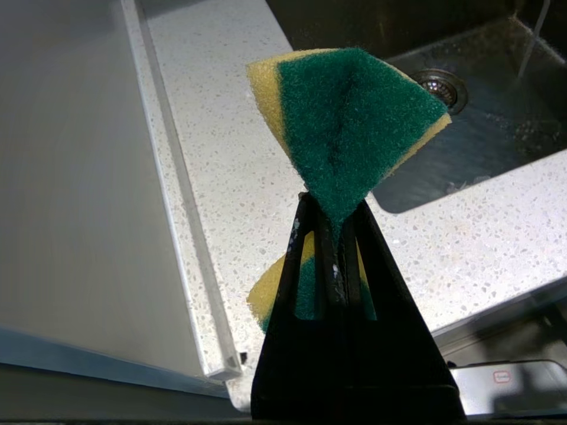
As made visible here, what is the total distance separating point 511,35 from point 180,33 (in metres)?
0.607

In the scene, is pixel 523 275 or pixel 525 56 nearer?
pixel 523 275

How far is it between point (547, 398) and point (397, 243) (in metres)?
0.704

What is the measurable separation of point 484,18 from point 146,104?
0.642 metres

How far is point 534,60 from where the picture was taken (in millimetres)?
661

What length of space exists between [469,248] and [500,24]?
0.625 m

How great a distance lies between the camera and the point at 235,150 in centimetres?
36.0

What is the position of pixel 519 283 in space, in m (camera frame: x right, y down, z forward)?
(0.173, 0.052, 0.274)

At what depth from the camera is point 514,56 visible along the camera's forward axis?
0.673m

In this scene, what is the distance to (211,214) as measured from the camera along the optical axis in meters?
0.332

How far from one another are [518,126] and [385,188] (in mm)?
246

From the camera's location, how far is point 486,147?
0.596m

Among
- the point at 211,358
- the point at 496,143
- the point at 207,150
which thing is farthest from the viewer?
the point at 496,143

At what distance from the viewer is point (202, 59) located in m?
0.420

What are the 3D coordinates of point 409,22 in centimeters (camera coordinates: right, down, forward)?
(21.6, -32.6, 65.3)

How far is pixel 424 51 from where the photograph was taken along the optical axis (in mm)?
699

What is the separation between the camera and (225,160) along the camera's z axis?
14.04 inches

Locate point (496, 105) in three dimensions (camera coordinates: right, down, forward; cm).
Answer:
(35.6, -17.9, 63.1)

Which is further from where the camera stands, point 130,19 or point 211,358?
point 130,19

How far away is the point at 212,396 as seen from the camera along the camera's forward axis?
0.916 feet

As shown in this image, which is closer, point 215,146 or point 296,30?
point 215,146

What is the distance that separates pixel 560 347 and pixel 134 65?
3.554ft

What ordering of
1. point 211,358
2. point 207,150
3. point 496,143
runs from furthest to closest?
point 496,143
point 207,150
point 211,358
